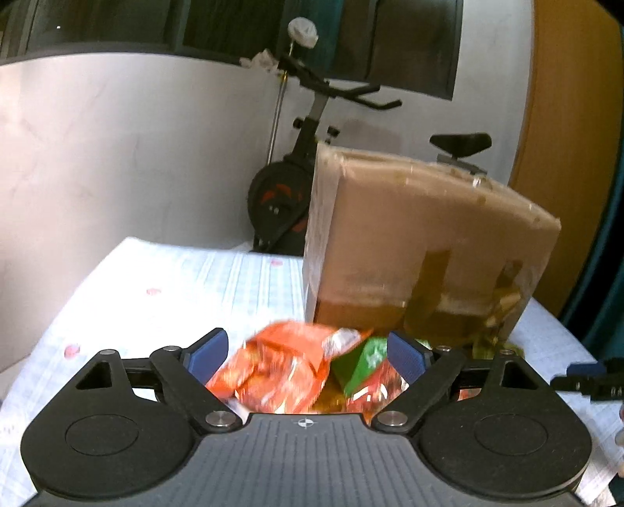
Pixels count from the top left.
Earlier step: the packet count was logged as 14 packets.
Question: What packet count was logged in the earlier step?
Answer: The logged count was 14 packets.

Question: Which one is more in the foreground, the tall cardboard box at (421, 241) or the cloth-covered table at (164, 288)?
Answer: tall cardboard box

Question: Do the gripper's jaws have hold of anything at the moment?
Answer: No, the jaws are open wide and don't appear to be gripping anything.

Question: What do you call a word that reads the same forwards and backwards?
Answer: A palindrome

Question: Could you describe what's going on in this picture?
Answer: A dark two-jawed gripper reaches over a table with a pale checked cloth, where shiny orange and green packets lie in front of a taped brown carton. Behind the table, an exercise bike stands against a light wall beneath dark windows.

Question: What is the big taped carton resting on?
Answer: It is resting on a table covered with a pale checked cloth.

Question: I want to know how far pixel (75, 279) is from the camera. Report lengths in inches.
Answer: 31.2

Question: From this vantage point, how far off is the exercise bike at (296, 187), in inches?
Answer: 48.8

